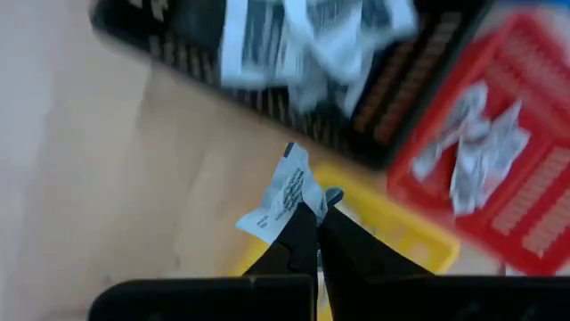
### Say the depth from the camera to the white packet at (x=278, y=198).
106 mm

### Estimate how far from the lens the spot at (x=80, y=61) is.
159 mm

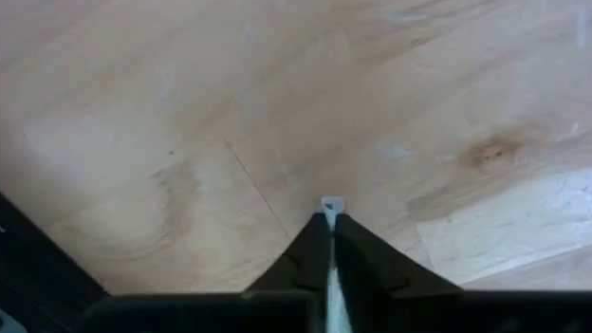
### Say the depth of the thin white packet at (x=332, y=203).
97 mm

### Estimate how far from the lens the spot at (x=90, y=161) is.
91 mm

